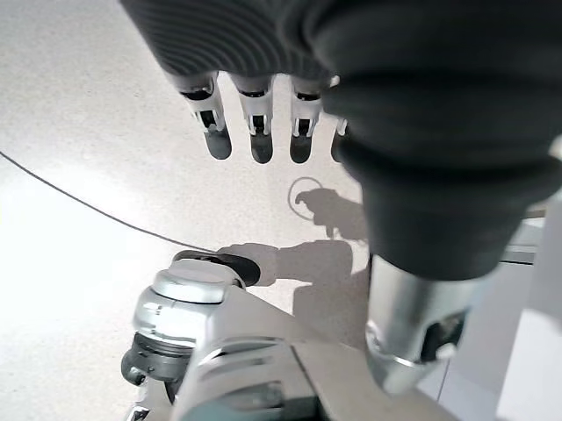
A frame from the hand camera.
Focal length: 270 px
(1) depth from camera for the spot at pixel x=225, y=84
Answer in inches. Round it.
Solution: 25 in, roughly.
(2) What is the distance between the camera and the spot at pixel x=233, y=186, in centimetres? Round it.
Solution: It's roughly 63 cm from the lens.
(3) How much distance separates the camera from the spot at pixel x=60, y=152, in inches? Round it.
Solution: Maybe 21 in.
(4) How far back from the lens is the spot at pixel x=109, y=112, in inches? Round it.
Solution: 22 in.
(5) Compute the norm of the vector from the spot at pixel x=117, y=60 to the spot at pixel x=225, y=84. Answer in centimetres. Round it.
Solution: It's about 22 cm.
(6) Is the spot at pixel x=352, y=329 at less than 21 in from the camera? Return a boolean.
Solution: false
